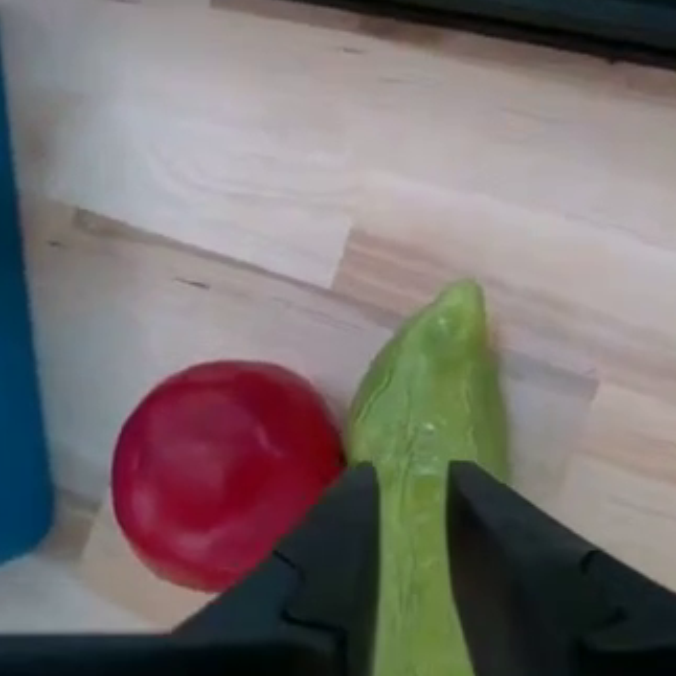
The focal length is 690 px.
[request] If the wrist camera were rolled a half turn about its viewing axis before the shot, which side of the green cucumber would the red tomato at 229,448 appear on, left or right?
[A] left [B] right
[reply] [B]
[request] To look directly at the red tomato at 229,448, should a person sharing the camera's viewpoint turn left or right?
[A] right [B] left
[reply] [B]
